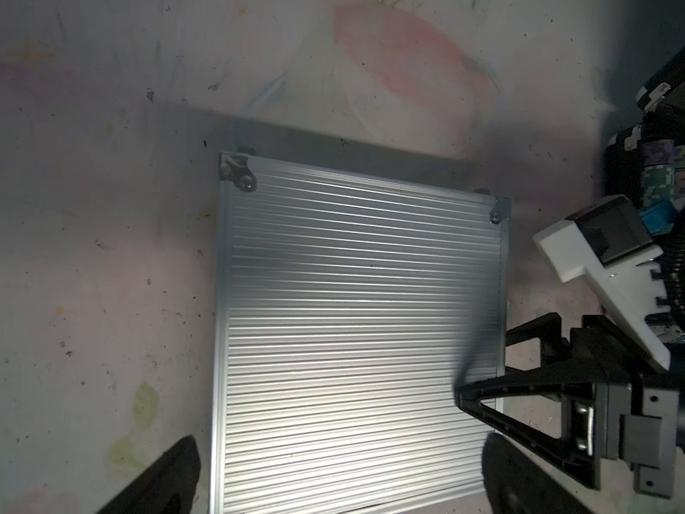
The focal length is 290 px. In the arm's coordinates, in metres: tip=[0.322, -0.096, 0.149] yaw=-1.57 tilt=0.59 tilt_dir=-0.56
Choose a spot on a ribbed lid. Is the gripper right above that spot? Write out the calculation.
Ribbed lid: pixel (361, 333)
Going straight down, the gripper lands at: (297, 356)
Error right in the picture ≈ 0.042 m
Error up in the picture ≈ 0.010 m
Picture right, in the arm's axes = (cos(yaw), sin(yaw)) = (cos(-1.57), sin(-1.57)) = (0.001, -1.000)
Picture up, in the arm's axes = (-sin(yaw), cos(yaw)) = (1.000, 0.001)
Move = error right × picture right + error up × picture up = 0.042 × (0.001, -1.000) + 0.010 × (1.000, 0.001) = (0.010, -0.042) m
Goal = tip + move = (0.322, -0.096) + (0.010, -0.042) = (0.332, -0.138) m
Distance to move = √(0.010² + (-0.042)²) = 0.043 m
Lined up (within 0.02 m)? 0.043 ≥ 0.02, so no
